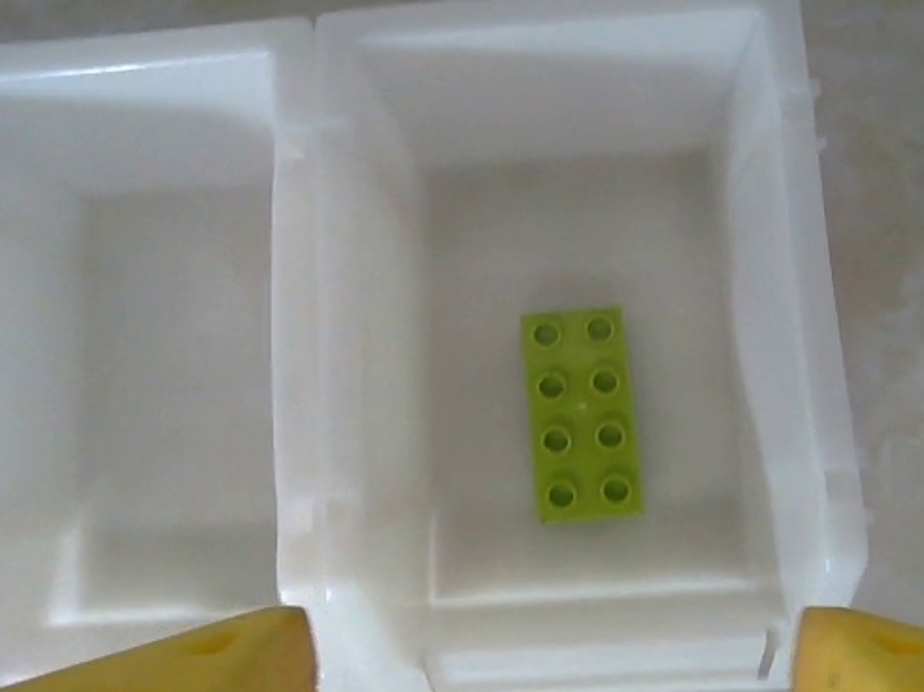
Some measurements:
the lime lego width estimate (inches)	1.2
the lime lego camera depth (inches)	8.8
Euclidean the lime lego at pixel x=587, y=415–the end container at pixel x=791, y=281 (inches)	3.0
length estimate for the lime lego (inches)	2.5
